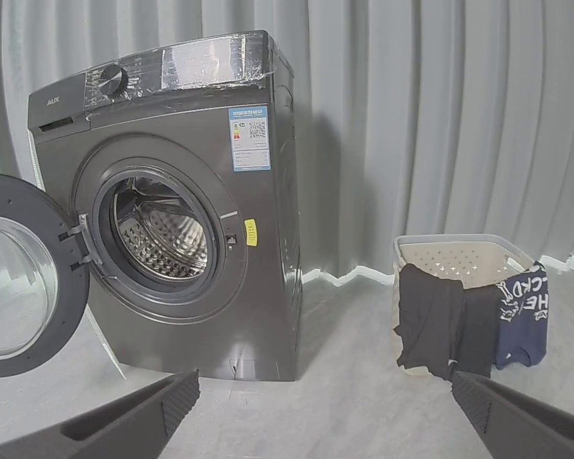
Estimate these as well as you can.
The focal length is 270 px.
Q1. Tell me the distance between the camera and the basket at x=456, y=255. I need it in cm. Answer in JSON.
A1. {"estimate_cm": 76.9}

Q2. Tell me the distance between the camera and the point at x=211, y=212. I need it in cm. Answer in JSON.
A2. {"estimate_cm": 54.1}

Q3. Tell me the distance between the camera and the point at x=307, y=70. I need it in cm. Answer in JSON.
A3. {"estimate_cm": 94.0}

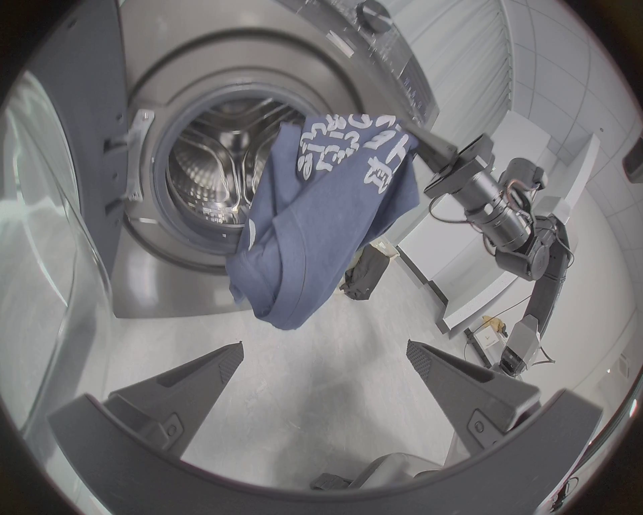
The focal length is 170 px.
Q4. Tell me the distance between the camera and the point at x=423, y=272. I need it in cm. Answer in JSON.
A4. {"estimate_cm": 223.4}

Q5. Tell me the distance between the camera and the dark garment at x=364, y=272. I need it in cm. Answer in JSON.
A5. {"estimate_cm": 79.0}

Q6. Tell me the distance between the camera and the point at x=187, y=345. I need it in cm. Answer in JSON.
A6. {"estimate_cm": 39.5}

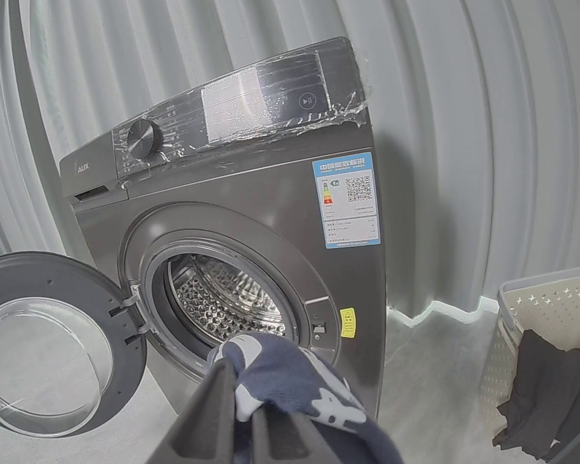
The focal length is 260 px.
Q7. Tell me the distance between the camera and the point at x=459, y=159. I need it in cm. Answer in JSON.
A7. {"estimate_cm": 77.3}

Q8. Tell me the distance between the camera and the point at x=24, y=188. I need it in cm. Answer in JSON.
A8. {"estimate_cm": 97.9}

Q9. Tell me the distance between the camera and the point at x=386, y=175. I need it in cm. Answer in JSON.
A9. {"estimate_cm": 85.2}

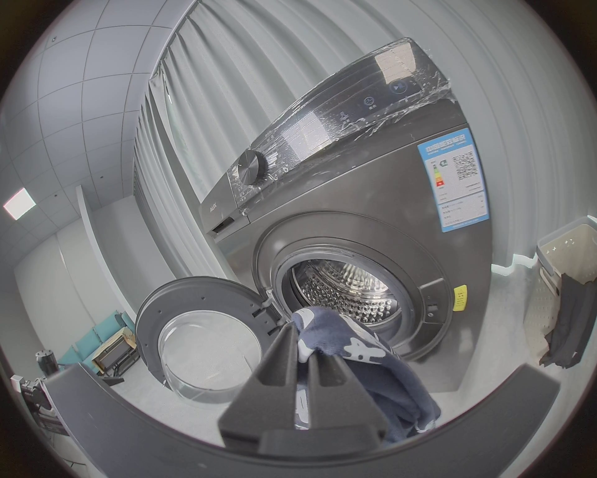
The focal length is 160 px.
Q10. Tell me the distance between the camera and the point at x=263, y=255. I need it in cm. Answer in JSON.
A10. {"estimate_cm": 38.0}

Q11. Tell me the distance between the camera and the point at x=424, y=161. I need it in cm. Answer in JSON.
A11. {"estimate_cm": 14.2}

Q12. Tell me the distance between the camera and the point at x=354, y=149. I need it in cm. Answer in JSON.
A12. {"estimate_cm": 17.5}

